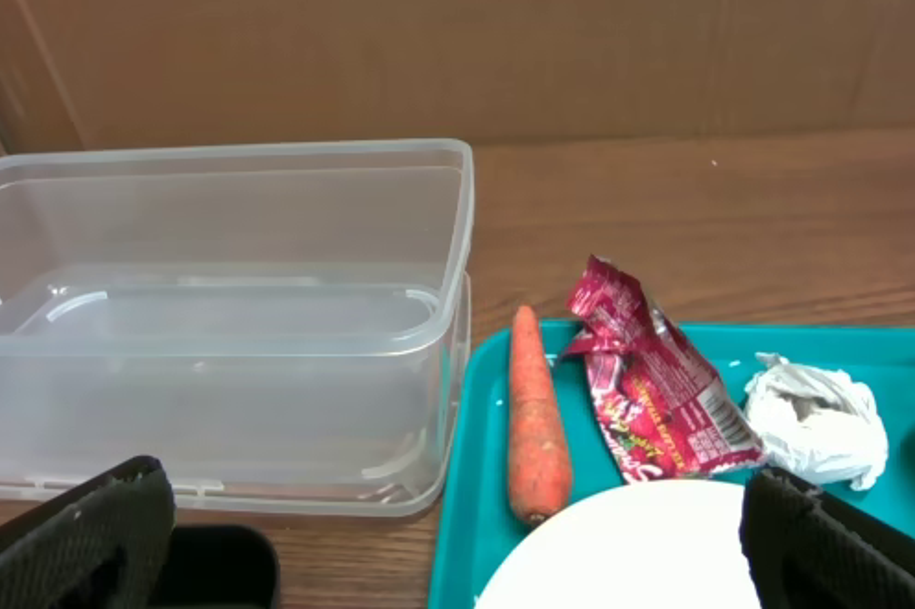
Scanning the image from right to left, is the carrot passed before the red wrapper? -> no
If this photo were flipped horizontally, left to right, would the carrot be on the right or left side of the red wrapper? -> right
